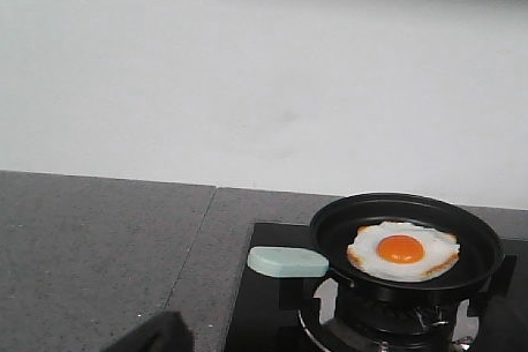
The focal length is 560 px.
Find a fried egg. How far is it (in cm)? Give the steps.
Position in the image: (398, 252)
Edge pixels: (347, 247), (457, 256)
Apparent size = sqrt((457 - 347)**2 + (256 - 247)**2) = 110 px
Actual size ~ 9.6 cm
Depth = focal length * actual size / apparent size = 560 * 9.6 / 110 = 48.9 cm
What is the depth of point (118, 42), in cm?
65.9
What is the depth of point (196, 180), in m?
0.75
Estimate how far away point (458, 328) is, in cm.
50.3
